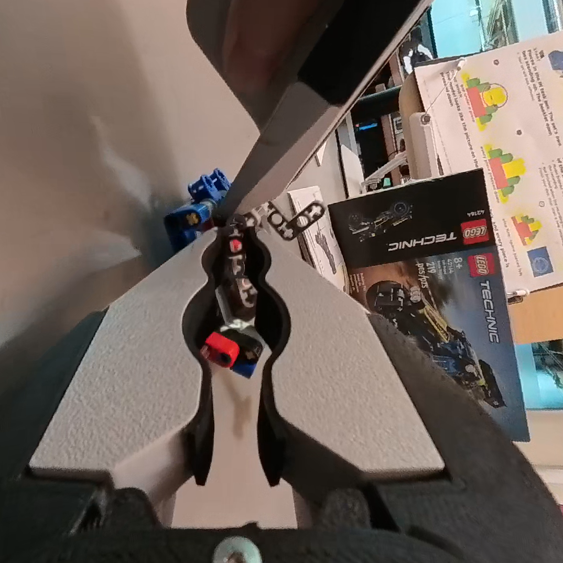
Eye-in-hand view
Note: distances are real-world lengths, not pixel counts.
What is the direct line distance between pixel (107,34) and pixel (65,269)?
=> As the crow flies, pixel (107,34) to pixel (65,269) is 0.095 metres.
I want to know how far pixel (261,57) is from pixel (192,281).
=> The distance separating pixel (261,57) and pixel (192,281) is roughly 0.067 metres.
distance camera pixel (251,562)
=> From the viewpoint of this photo, pixel (251,562) is 0.052 metres away.
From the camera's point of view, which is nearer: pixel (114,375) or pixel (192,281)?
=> Measured from the camera, the closer of pixel (114,375) and pixel (192,281) is pixel (114,375).
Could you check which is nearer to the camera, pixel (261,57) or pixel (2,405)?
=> Of pixel (261,57) and pixel (2,405), the shallower in depth is pixel (2,405).
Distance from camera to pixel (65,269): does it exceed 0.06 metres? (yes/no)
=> yes
